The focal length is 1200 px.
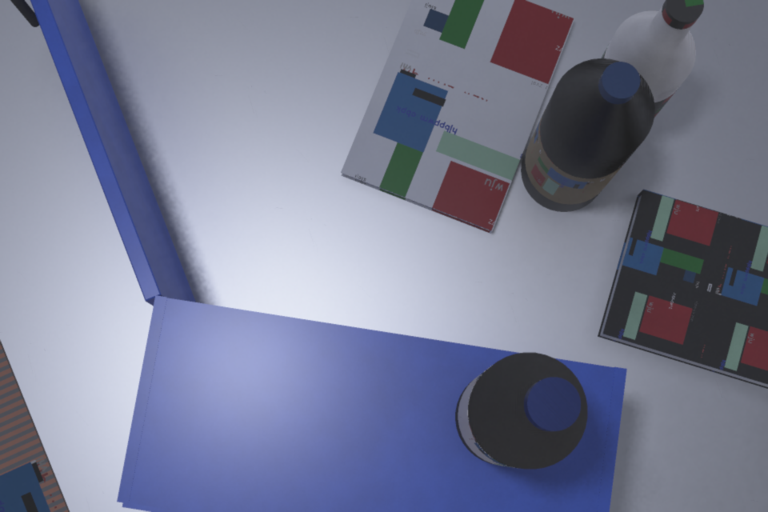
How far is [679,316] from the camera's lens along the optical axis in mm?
1193

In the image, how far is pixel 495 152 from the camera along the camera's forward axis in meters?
1.235

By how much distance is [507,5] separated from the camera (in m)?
1.260

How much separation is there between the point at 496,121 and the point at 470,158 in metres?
0.048

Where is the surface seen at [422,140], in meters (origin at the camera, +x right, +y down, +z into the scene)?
(0.039, -0.119, 1.237)

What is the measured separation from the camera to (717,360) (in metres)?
1.186

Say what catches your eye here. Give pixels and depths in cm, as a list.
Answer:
- book [458, 105]: 124.3 cm

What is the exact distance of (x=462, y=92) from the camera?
4.086 feet

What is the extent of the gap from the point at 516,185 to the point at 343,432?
1.288ft

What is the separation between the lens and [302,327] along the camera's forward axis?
3.209 ft

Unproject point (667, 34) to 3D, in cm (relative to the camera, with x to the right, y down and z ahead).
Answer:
(23.5, -18.3, 99.3)

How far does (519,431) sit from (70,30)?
1.972 feet

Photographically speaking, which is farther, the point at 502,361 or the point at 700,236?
the point at 700,236

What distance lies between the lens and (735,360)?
118.6cm

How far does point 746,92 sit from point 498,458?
649 mm

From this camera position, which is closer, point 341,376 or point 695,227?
point 341,376

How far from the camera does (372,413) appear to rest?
967 millimetres

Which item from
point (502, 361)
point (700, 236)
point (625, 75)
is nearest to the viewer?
point (502, 361)
